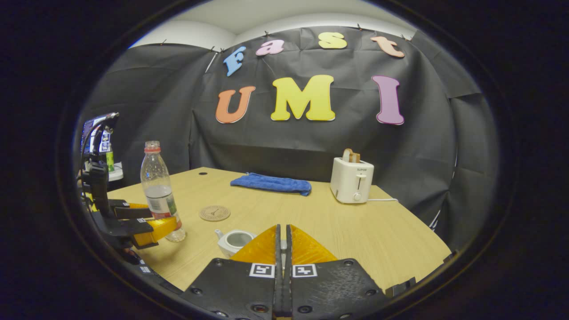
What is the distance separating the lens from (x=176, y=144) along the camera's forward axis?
0.883 m

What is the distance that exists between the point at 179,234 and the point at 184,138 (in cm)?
106.1

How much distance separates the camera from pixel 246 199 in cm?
47.9

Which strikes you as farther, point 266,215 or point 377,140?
point 377,140

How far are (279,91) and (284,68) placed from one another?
0.711 ft

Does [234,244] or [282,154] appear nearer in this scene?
[234,244]

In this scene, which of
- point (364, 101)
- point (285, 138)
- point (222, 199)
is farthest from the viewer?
point (285, 138)

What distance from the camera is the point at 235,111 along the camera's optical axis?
858 mm

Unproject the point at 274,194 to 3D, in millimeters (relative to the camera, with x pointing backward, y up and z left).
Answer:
(-544, -140, 46)

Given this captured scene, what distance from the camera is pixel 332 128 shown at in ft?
2.145

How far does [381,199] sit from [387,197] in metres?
0.062

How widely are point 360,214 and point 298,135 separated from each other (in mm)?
522

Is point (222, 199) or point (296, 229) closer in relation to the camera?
point (296, 229)

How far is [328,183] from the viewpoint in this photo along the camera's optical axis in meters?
0.708

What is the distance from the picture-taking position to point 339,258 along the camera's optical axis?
0.197 m

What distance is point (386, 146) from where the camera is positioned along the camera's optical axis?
0.555m

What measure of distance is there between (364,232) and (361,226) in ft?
0.107

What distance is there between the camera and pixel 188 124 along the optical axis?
94.7 cm

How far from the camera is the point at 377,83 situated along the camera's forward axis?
1.596ft

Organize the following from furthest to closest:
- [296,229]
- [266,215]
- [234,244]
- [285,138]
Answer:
[285,138], [266,215], [234,244], [296,229]

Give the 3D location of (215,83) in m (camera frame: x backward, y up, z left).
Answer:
(-0.937, 0.803, 0.624)

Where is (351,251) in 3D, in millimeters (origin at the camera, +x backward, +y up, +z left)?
(-211, -202, -133)

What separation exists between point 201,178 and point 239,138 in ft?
1.190
